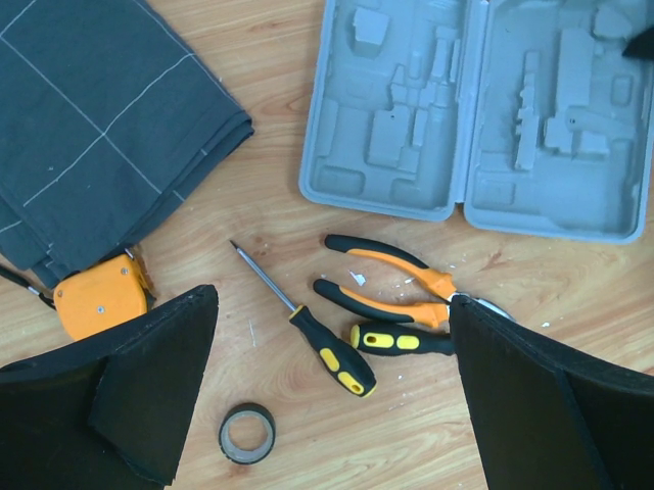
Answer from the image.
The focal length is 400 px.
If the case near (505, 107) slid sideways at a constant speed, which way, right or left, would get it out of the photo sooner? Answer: Right.
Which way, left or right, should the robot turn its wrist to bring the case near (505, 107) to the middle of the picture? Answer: Right.
